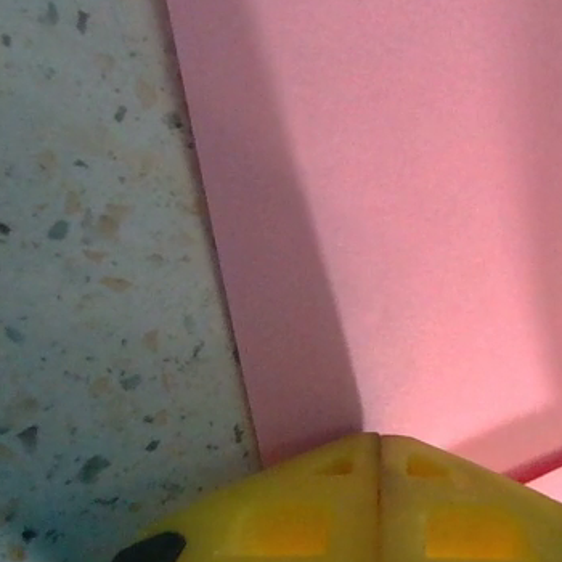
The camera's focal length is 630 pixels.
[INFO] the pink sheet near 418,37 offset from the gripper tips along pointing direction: 1 in
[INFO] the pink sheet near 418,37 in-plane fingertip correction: right 0 in and up 2 in
